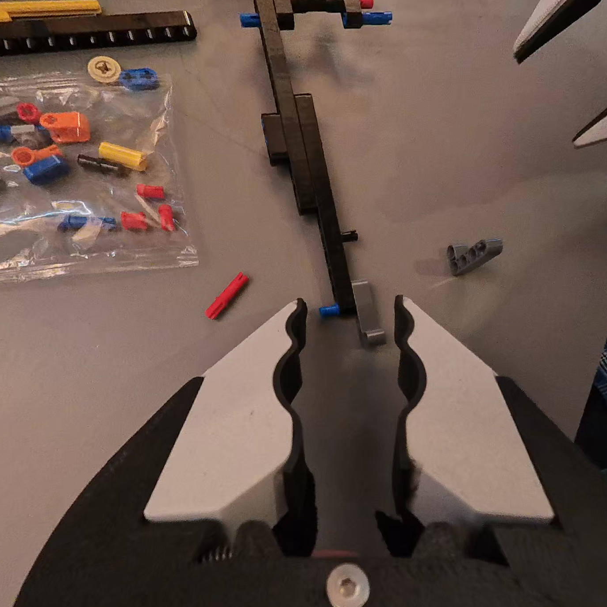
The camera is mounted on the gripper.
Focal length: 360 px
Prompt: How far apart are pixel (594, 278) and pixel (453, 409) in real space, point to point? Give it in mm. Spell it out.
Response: One hundred seventy millimetres.

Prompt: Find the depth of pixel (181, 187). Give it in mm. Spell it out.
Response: One hundred seventy-three millimetres.

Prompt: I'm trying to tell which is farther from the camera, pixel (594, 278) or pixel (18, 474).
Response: Pixel (594, 278).

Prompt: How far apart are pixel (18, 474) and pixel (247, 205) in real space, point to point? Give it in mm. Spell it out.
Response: One hundred thirty-seven millimetres.

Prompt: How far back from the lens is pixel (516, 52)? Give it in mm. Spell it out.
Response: One hundred twenty-seven millimetres.

